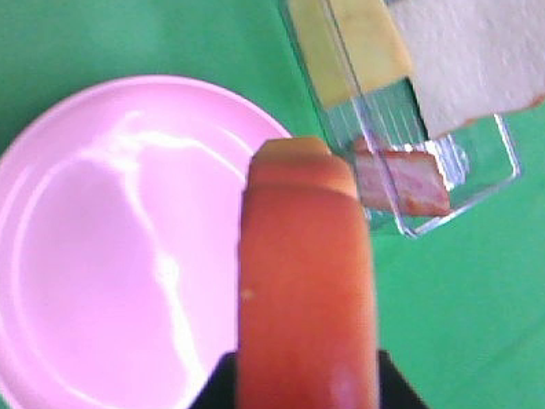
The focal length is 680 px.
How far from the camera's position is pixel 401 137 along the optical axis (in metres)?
0.504

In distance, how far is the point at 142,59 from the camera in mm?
398

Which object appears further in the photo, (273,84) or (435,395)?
(435,395)

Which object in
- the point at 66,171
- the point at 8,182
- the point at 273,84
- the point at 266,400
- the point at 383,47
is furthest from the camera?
the point at 273,84

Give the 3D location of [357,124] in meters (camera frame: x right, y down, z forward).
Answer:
(0.055, -0.052, 0.443)

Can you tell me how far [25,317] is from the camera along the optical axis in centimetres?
33.2

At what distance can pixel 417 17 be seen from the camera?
48.4 centimetres

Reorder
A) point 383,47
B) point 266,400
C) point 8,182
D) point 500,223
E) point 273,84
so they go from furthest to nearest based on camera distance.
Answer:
point 500,223 > point 273,84 > point 383,47 > point 8,182 > point 266,400

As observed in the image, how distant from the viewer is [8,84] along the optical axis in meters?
0.355

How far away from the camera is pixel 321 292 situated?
86mm

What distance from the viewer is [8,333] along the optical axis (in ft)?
1.058

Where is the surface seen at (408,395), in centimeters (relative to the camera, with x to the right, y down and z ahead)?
(2.0, 2.8, 9.7)

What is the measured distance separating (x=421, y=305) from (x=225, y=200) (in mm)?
188

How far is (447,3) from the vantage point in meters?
0.467

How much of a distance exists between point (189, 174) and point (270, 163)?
0.277 m

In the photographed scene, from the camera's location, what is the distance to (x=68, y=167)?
354 mm

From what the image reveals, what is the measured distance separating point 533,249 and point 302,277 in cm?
53.4

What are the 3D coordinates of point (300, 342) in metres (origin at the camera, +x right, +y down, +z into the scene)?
(0.004, 0.017, 0.084)

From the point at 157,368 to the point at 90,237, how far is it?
7.8 cm

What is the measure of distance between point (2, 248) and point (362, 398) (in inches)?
10.87

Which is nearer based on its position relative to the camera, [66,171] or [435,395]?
[66,171]

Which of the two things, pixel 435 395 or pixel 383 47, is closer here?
pixel 383 47
